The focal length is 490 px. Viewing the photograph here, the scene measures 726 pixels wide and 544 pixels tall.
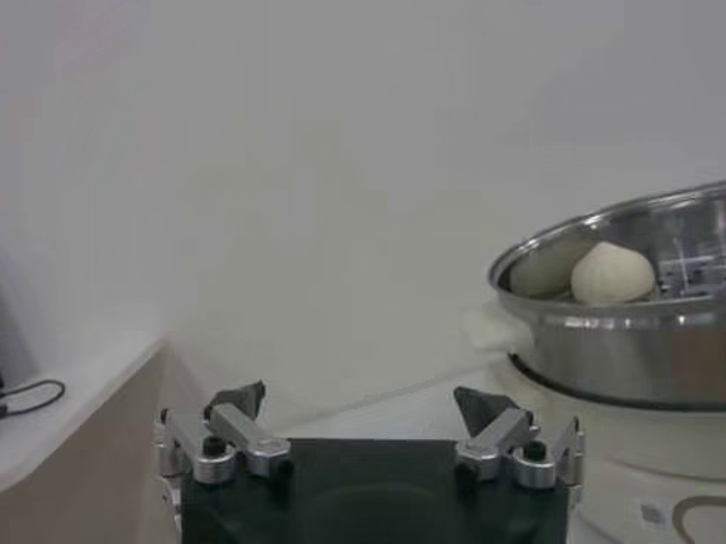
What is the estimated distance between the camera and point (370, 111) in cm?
66.5

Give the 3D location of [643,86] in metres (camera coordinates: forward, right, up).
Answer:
(0.644, 0.365, 0.241)

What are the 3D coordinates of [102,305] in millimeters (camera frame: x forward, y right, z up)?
(732, -403, -51)

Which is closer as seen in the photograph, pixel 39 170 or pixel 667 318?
pixel 667 318

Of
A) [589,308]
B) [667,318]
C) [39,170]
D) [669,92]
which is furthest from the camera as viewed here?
[39,170]

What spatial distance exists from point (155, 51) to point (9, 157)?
0.275 meters

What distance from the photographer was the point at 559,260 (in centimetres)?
50.2

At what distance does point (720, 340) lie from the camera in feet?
0.904

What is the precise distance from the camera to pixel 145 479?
0.795 m

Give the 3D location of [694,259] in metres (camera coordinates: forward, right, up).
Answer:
(0.484, 0.322, 0.012)

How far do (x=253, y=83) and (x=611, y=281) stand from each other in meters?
0.507

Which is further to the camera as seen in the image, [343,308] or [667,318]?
[343,308]

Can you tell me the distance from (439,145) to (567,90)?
0.177 meters

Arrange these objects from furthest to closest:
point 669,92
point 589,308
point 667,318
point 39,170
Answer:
point 39,170 > point 669,92 > point 589,308 > point 667,318

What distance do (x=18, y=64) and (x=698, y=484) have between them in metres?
0.895

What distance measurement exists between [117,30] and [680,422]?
76.5 cm

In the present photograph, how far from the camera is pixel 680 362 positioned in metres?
0.289

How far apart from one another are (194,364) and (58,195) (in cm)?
32.3

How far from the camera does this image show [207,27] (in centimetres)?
64.7

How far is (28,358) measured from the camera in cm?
75.0

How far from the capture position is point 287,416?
2.505ft

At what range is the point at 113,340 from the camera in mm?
743

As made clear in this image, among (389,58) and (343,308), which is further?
(343,308)
